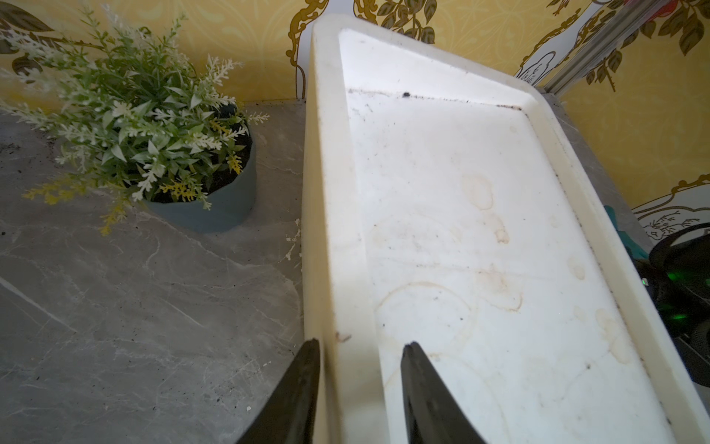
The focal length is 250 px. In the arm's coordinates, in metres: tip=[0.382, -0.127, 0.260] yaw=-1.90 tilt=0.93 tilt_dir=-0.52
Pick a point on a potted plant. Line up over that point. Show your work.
Potted plant: at (154, 127)
Going straight down, the gripper lands at: (357, 355)
Gap right in the image ≈ -0.141 m
Gap up in the image ≈ 0.143 m
Image right, in the arm's axes = (cos(yaw), sin(yaw)) = (cos(-1.90), sin(-1.90)) = (-0.323, -0.946)
Image up, in the arm's axes = (-sin(yaw), cos(yaw)) = (0.946, -0.323)
Move = gap right × image right + gap up × image up = -0.141 × (-0.323, -0.946) + 0.143 × (0.946, -0.323) = (0.181, 0.087) m
New position = tip + move = (0.382, -0.127) + (0.181, 0.087) = (0.563, -0.040) m
Distance to move = √(0.181² + 0.087²) = 0.201 m
Already lined up (within 0.02 m)? 0.201 ≥ 0.02, so no
